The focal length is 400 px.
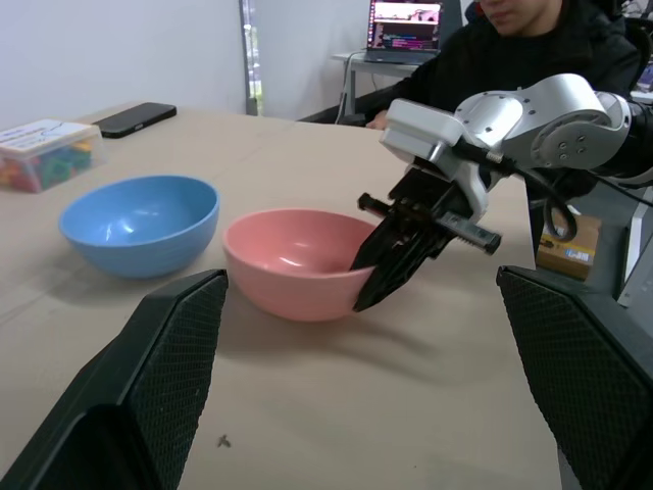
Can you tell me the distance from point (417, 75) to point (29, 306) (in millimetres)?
961

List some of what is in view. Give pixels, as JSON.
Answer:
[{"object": "open laptop", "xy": [407, 25]}]

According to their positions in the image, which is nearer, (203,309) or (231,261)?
(203,309)

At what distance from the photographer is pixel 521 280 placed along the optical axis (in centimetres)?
9.2

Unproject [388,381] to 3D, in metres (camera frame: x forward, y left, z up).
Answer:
(0.271, -0.042, -0.090)

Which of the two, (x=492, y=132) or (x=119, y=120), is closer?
(x=492, y=132)

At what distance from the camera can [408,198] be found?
0.296 meters

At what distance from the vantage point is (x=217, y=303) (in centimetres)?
9.6

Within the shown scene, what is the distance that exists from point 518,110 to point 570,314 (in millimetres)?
286

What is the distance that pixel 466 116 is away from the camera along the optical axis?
320mm

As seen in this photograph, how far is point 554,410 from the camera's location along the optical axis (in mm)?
78

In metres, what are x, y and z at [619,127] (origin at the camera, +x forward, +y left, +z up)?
(0.298, -0.220, 0.091)

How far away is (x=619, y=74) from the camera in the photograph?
2.732 ft

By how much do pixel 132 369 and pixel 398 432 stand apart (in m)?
0.216

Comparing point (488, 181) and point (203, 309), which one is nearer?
point (203, 309)

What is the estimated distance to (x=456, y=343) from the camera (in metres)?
0.297

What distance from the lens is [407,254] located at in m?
0.288

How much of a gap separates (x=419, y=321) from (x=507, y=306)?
0.221 m
